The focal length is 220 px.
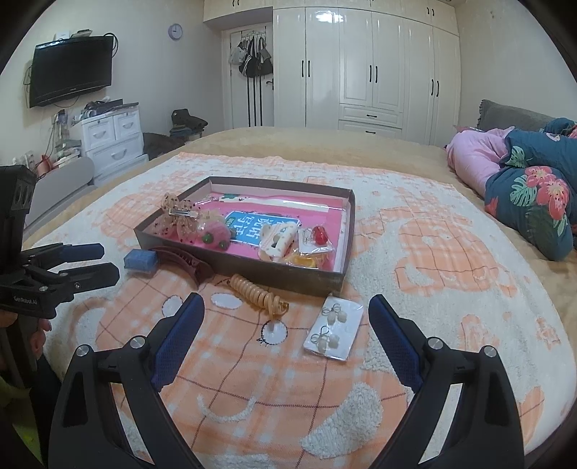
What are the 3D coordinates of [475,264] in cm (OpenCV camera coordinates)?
(29.8, 4.3, 25.2)

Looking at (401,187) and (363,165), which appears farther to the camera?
(363,165)

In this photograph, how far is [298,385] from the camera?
14.4cm

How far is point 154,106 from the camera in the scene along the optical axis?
1.699 m

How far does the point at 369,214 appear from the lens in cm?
37.3

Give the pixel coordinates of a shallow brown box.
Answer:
[339, 269]

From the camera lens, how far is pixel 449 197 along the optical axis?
480mm

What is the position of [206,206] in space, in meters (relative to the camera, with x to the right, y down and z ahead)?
(-0.154, -0.060, 0.408)

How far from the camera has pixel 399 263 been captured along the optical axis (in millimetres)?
265

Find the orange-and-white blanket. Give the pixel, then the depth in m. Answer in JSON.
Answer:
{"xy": [451, 252], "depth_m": 0.280}

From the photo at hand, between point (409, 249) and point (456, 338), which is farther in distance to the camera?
point (409, 249)

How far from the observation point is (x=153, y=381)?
5.1 centimetres

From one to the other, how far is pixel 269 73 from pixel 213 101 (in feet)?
2.990

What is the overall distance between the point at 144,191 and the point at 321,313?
0.534 meters

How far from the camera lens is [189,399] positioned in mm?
125

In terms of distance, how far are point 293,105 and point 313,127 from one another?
370 mm

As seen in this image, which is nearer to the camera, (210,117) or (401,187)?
(401,187)

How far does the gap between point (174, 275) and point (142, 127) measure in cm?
220.5

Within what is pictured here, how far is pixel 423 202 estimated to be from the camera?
16.64 inches

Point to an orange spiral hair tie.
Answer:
(252, 288)
